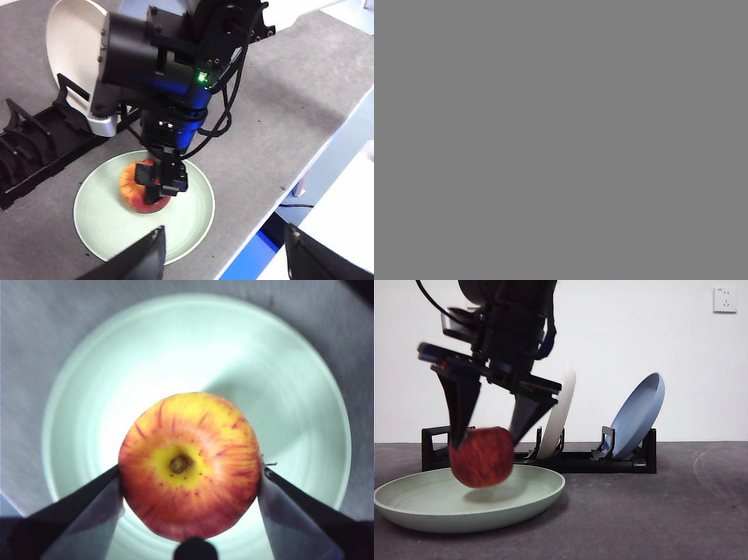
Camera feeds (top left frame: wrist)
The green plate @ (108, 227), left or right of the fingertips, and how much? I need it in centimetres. 17.0 cm left
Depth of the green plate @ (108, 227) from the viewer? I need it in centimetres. 46.7 cm
